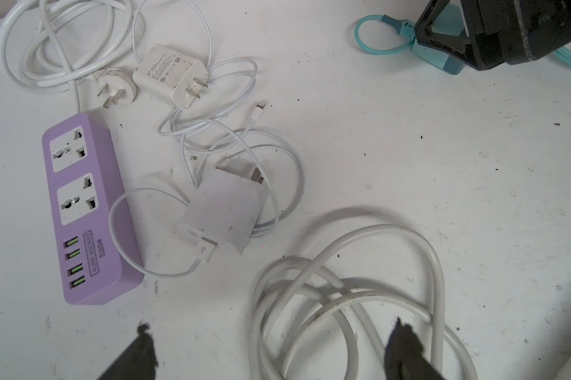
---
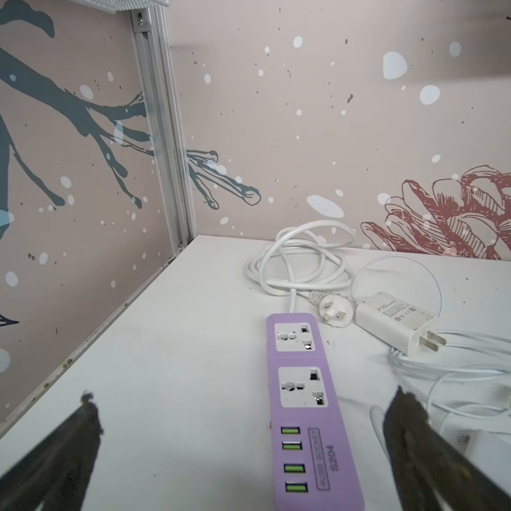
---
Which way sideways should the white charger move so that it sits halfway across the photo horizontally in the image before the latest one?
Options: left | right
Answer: right
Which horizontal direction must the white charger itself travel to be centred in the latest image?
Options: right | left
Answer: left
